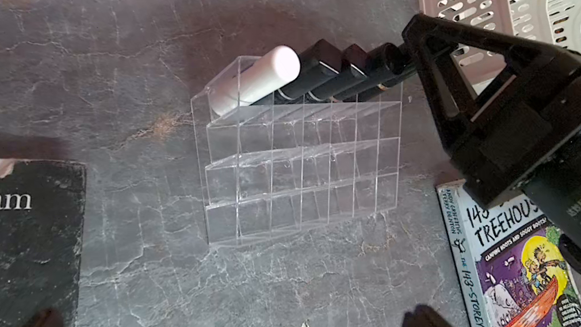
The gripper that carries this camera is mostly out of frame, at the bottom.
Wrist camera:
Does the TCP fall short of the organizer seen at [302, 177] after 10 cm along its heading? Answer: Yes.
How far laterally do the gripper fingers have to travel to be aligned with the organizer seen at [302, 177]? A rough figure will do. Answer: Right by 5 cm.
